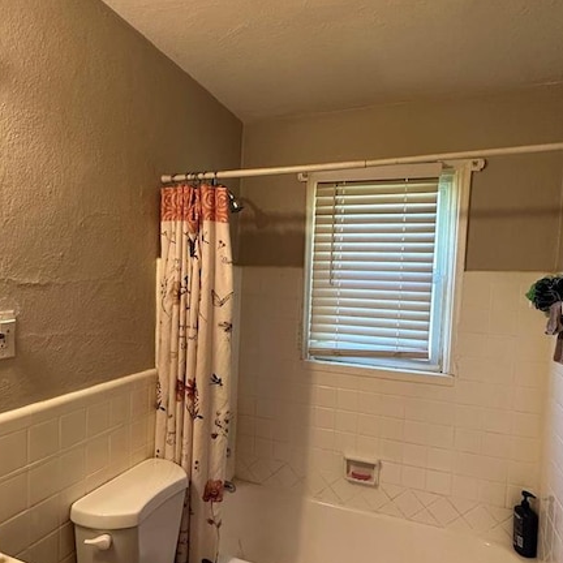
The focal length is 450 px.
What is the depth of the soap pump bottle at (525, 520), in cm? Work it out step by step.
Edges: (525, 490), (525, 558)
True size ≈ 28.4 cm
Size in the image = 558 − 490 = 68 px
Depth = focal length × true size ÷ size in the image = 450 × 28.4 ÷ 68 = 187.9 cm
